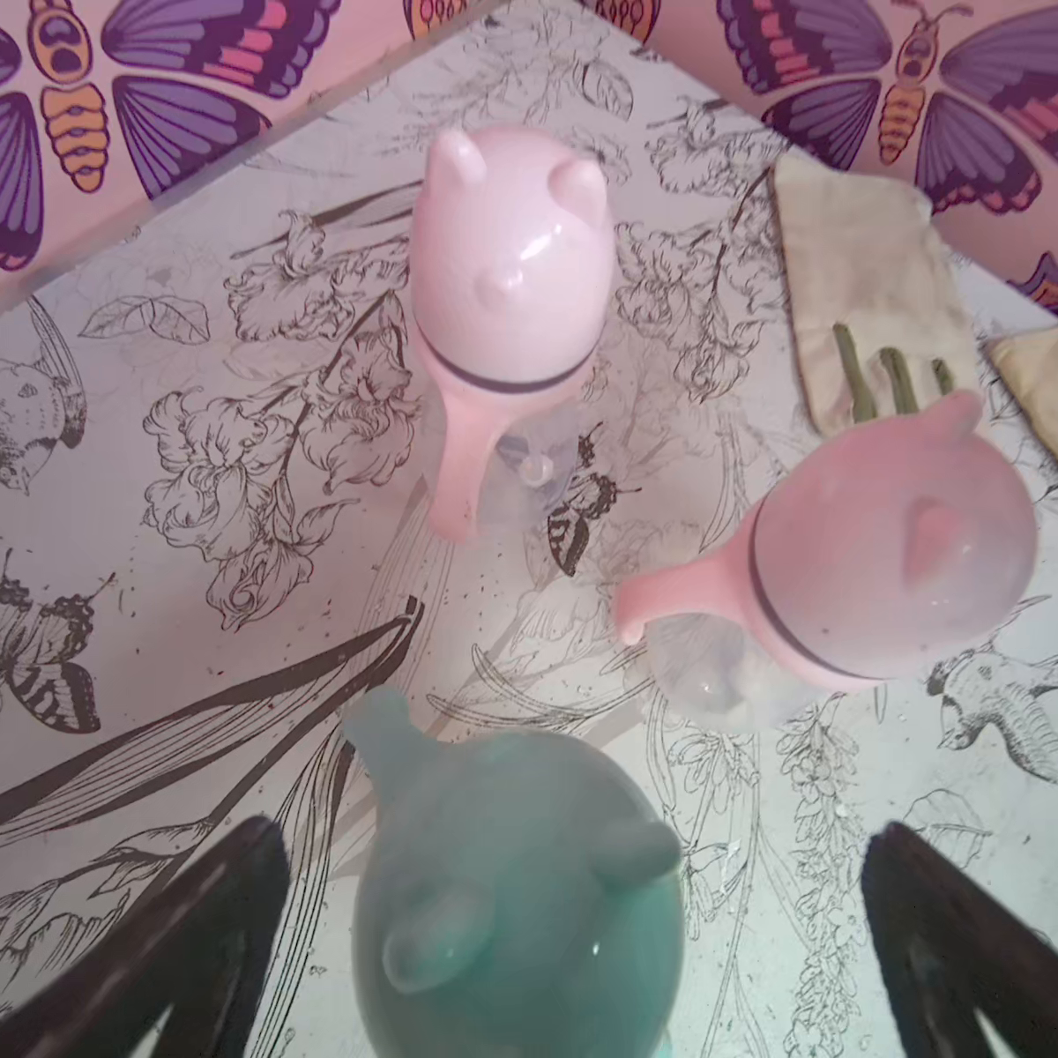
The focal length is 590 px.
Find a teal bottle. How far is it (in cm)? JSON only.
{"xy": [510, 899], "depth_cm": 9.7}
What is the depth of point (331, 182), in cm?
39.8
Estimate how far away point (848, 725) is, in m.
0.312
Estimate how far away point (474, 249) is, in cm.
16.6
